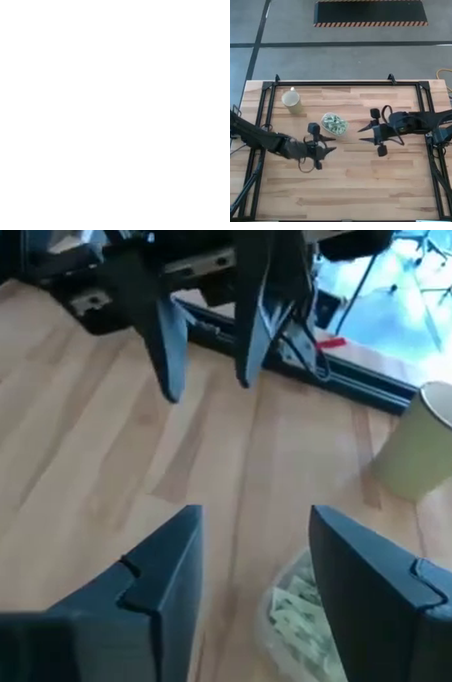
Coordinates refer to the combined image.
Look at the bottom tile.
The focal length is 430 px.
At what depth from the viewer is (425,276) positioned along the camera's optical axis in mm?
3963

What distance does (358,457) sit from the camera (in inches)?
21.42

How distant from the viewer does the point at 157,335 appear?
0.21 meters

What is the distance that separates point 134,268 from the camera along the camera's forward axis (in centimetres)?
21.4

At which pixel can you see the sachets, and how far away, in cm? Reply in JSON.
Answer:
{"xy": [305, 610], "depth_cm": 31.2}

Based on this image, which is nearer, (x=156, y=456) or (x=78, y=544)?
(x=78, y=544)

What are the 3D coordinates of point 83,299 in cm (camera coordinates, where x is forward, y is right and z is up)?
(24.3, -8.1, 8.9)

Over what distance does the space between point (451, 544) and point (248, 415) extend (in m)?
0.28

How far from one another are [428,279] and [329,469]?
13.854 ft

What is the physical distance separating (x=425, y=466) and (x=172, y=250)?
37.2cm

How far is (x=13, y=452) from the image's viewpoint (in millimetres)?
393

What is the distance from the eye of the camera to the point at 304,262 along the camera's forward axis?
0.21m

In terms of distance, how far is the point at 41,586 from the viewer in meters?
0.32

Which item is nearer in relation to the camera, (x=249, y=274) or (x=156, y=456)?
(x=249, y=274)

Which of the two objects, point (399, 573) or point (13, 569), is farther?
point (13, 569)

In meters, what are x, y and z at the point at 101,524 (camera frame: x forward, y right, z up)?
(0.371, -0.108, -0.059)

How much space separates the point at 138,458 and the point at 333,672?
0.26m

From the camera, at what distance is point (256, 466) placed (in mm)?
477
